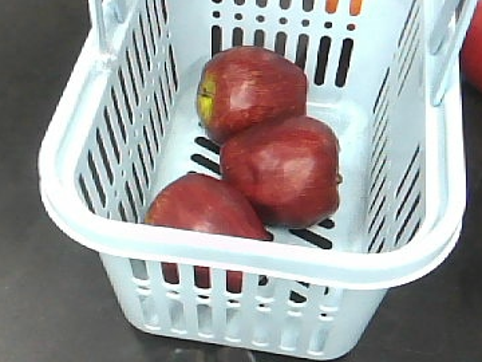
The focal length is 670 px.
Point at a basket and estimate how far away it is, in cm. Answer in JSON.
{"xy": [236, 317], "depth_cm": 37.2}
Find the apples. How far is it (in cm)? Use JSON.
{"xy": [201, 207], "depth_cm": 38.6}
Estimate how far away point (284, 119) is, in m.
0.44
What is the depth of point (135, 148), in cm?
41.6
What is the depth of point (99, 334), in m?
0.43
